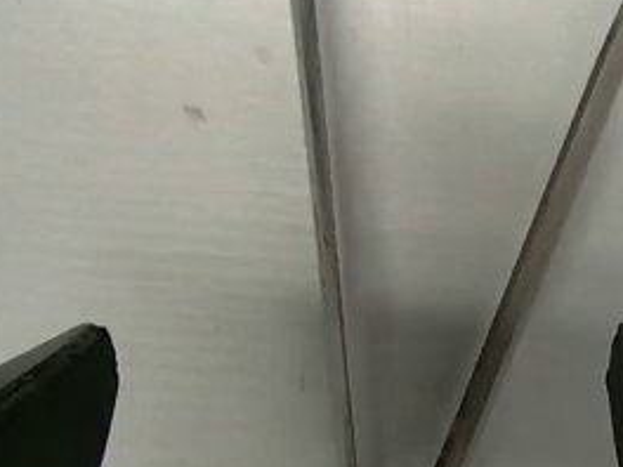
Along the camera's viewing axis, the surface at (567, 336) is 23 cm out.
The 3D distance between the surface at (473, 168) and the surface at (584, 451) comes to 8 cm.
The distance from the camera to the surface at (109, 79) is 23 cm.
